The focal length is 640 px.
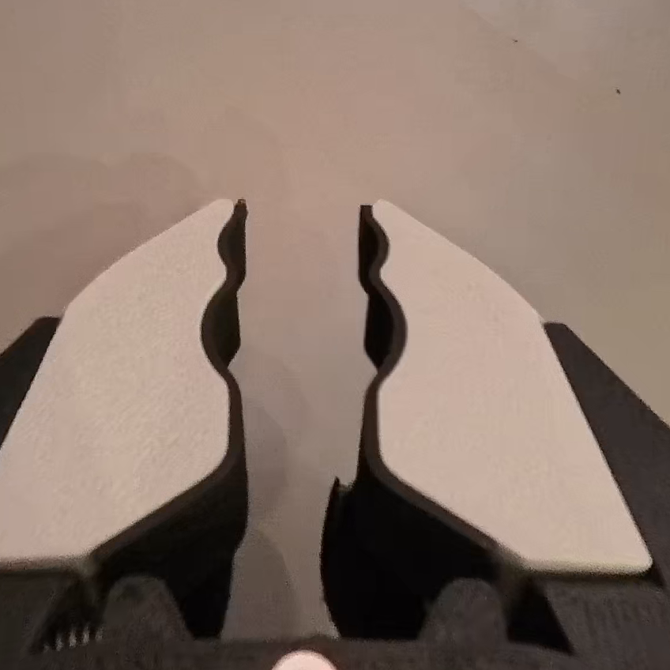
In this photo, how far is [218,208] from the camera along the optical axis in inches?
4.61

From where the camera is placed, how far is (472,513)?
0.07 m

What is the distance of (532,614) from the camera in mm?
68

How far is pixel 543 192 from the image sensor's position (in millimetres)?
245

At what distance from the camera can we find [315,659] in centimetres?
5.6

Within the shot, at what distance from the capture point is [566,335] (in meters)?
0.10

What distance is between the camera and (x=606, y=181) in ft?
0.83
